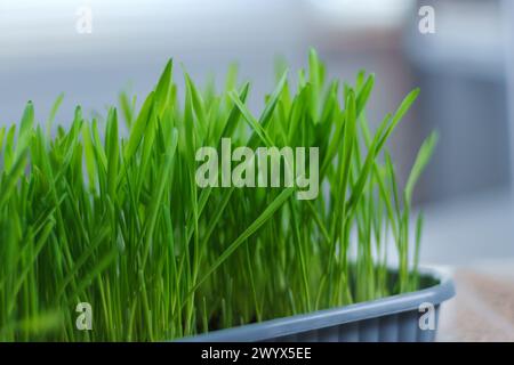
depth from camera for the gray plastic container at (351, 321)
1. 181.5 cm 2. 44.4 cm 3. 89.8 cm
2
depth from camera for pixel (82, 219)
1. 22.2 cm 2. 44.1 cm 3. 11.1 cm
2
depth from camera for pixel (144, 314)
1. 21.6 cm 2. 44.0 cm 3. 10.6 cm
2
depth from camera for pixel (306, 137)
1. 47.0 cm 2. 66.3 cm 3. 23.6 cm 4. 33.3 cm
1
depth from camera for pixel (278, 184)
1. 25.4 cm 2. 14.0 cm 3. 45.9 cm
3
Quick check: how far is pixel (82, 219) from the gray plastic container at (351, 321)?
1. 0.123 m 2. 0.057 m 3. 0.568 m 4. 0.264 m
1
